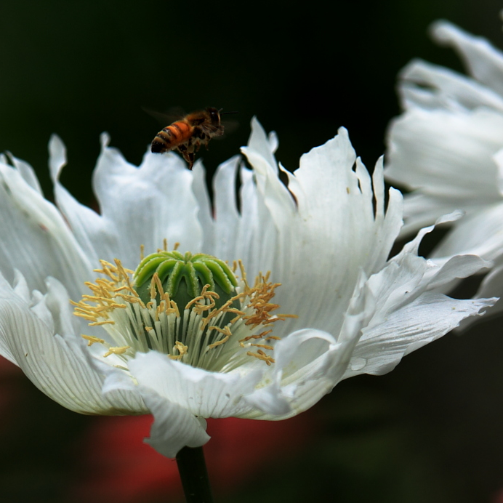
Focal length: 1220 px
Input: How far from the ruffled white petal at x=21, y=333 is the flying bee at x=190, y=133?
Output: 5.6 cm
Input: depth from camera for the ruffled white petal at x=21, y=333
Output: 17.2 cm
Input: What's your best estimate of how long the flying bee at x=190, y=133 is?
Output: 1.6 cm
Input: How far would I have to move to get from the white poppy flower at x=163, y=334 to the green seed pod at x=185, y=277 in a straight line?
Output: 1.1 cm
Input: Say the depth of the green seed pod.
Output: 20.0 cm
